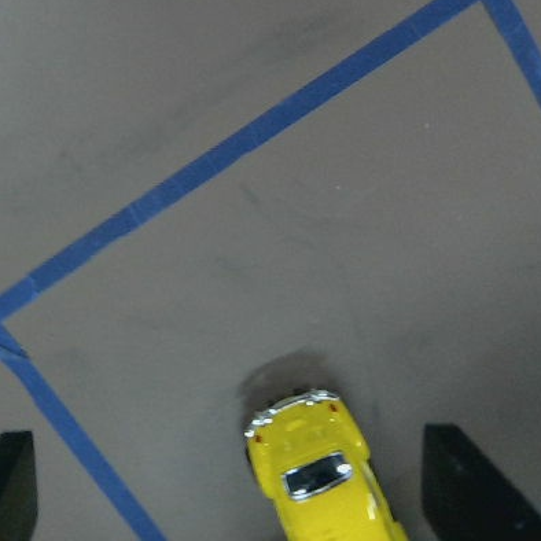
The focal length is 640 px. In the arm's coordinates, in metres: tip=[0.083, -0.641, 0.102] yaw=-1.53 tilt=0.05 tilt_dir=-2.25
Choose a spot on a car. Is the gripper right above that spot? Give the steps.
Car: pixel (306, 448)
Spot straight below the gripper: (196, 312)
Error right in the picture ≈ 0.041 m
Error up in the picture ≈ -0.050 m
Picture right, in the arm's axes = (cos(yaw), sin(yaw)) = (cos(-1.53), sin(-1.53)) = (0.041, -0.999)
Picture up, in the arm's axes = (-sin(yaw), cos(yaw)) = (0.999, 0.041)
Move = error right × picture right + error up × picture up = 0.041 × (0.041, -0.999) + (-0.050) × (0.999, 0.041) = (-0.048, -0.043) m
New position = tip + move = (0.083, -0.641) + (-0.048, -0.043) = (0.035, -0.684) m
Distance to move = √((-0.048)² + (-0.043)²) = 0.064 m
Lined up (within 0.02 m)? 0.064 ≥ 0.02, so no
